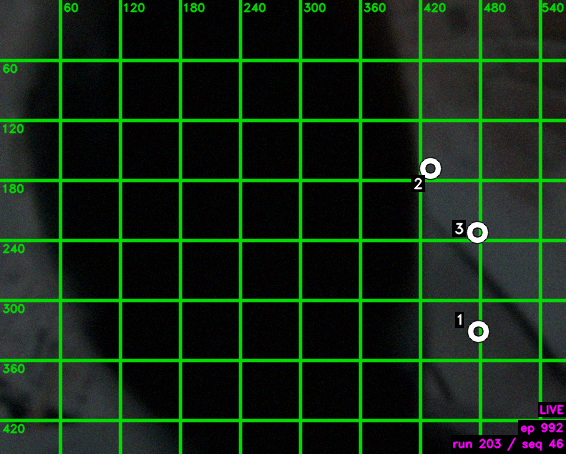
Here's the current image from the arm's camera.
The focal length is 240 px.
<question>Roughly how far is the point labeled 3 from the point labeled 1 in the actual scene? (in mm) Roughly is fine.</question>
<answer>294 mm</answer>
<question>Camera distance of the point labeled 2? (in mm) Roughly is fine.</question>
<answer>655 mm</answer>
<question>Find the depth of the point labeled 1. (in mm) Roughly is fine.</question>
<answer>502 mm</answer>
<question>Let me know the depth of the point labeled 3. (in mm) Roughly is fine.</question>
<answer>547 mm</answer>
